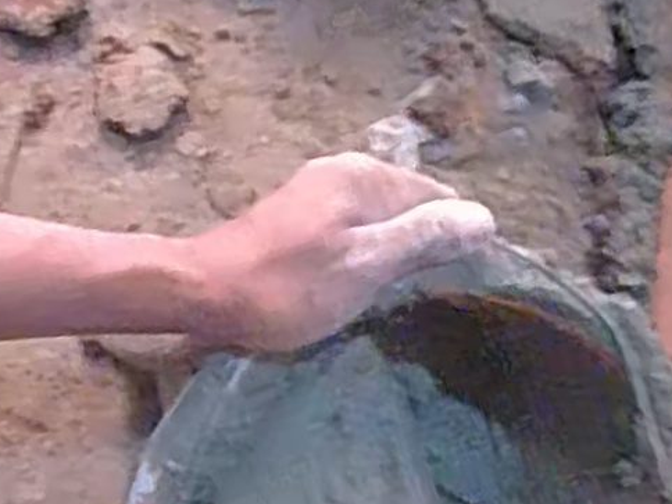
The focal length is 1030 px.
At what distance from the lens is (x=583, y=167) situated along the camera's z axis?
2.549 ft

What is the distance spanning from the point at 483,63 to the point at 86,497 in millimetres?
416

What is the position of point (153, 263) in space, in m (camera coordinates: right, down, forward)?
(-0.071, 0.004, 0.396)

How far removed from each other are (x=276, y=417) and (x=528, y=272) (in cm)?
12.4

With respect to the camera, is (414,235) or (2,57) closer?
(414,235)

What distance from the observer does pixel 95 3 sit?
751mm

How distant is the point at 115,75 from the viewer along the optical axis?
28.47 inches

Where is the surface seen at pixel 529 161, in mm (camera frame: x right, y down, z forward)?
(133, -61, 744)

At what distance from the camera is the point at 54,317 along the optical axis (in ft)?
1.296

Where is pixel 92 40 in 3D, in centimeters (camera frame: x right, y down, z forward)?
(-17.6, -15.1, 74.2)

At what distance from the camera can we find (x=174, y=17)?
2.487 ft

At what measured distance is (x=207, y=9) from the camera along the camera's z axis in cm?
76.6

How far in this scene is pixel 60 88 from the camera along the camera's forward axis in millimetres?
735

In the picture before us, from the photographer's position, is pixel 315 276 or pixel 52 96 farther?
pixel 52 96

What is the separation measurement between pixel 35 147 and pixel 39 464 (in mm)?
225

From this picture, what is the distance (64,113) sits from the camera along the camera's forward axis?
726mm

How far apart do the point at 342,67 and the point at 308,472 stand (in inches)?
15.10

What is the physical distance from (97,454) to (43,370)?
6.6 cm

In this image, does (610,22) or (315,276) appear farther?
(610,22)

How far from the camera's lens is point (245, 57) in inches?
29.64

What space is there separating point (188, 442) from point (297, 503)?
56 mm
